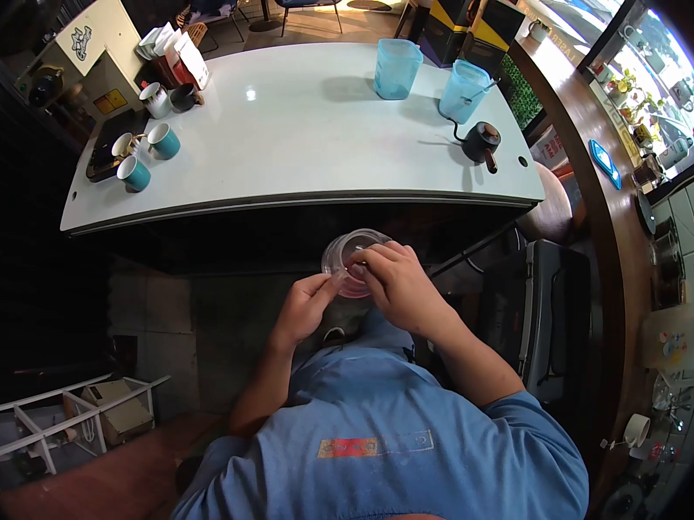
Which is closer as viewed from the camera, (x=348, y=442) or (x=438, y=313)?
(x=348, y=442)

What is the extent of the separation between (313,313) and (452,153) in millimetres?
517

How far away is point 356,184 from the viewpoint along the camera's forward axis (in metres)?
0.552

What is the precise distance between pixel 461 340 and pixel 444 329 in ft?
0.108

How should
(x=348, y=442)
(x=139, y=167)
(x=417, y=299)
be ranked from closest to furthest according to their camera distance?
(x=348, y=442), (x=417, y=299), (x=139, y=167)

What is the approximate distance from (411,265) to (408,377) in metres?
0.153

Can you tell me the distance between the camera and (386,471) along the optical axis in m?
0.165

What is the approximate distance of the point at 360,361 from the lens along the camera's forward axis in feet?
1.315

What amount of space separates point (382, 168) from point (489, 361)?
0.439 meters

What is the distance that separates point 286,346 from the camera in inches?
13.46

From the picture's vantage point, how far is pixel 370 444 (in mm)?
199

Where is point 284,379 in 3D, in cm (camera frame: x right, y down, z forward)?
(-9.3, 18.0, 36.4)

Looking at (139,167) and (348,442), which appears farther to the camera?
(139,167)

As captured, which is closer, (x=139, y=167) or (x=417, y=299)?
(x=417, y=299)

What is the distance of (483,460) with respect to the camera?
154 millimetres

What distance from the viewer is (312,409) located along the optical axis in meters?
0.272

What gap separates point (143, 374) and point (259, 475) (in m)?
1.562

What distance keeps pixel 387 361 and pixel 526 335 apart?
53.3cm

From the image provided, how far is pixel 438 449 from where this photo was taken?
17.9 centimetres

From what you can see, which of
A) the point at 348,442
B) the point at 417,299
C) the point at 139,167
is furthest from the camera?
the point at 139,167

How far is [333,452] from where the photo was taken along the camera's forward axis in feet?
0.633

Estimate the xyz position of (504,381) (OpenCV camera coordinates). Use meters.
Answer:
(0.225, 0.168, 0.300)

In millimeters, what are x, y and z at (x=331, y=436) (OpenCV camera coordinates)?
(-13, 170, 217)
